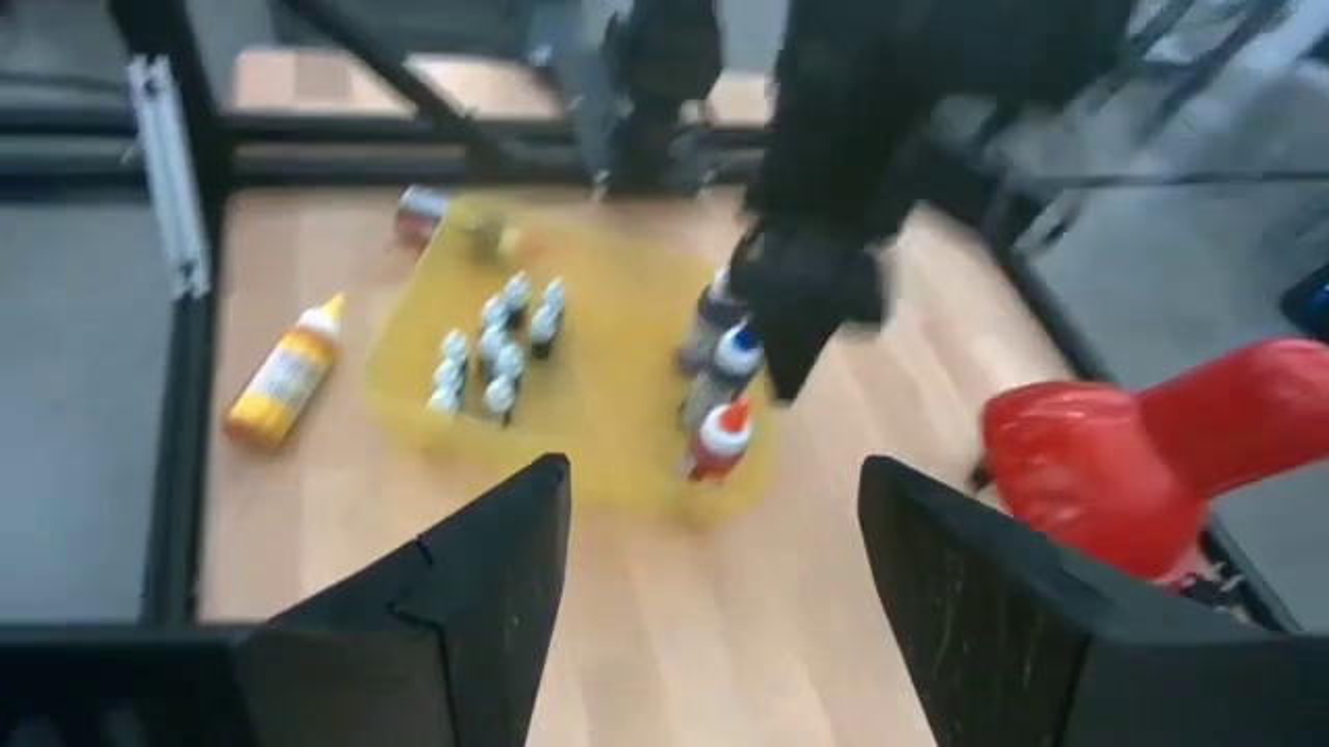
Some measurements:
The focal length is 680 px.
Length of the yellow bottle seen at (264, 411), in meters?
0.115 meters
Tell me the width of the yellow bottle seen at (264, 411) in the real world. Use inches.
1.4 inches
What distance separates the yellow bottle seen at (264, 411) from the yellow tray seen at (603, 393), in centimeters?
21.9 centimeters
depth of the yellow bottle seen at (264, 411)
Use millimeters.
402 millimeters
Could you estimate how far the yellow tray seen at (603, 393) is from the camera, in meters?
0.501 meters
